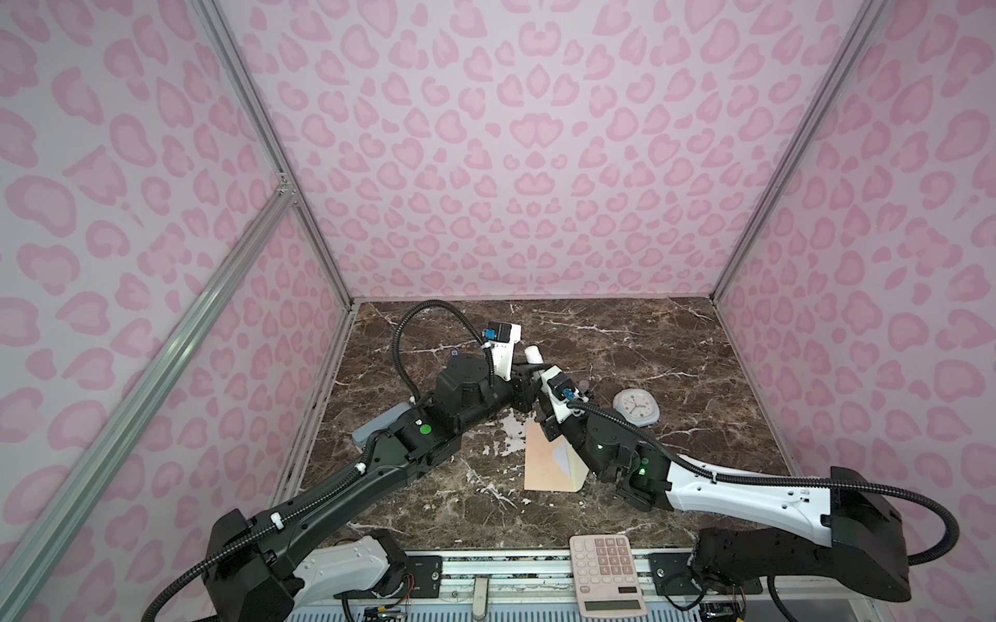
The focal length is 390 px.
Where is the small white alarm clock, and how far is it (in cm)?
(639, 408), 95.2 cm
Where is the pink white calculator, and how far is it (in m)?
(607, 585), 0.722 m
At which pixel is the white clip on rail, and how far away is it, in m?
(481, 584), 0.715 m
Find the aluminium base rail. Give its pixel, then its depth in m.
(438, 587), 0.734 m
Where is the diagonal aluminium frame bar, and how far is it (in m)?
(262, 225), 0.835 m
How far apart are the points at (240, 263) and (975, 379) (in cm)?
125.5
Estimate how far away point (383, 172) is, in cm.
95.4
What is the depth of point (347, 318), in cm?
123.2
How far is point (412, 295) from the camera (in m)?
1.257
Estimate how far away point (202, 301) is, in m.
0.681
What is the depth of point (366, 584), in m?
0.617
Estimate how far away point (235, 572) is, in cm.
38.3
